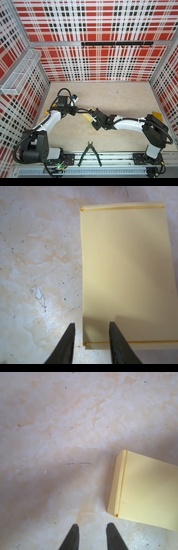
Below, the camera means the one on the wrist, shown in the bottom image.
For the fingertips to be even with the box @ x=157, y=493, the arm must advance 7.8 centimeters.
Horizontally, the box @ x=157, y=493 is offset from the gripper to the right.
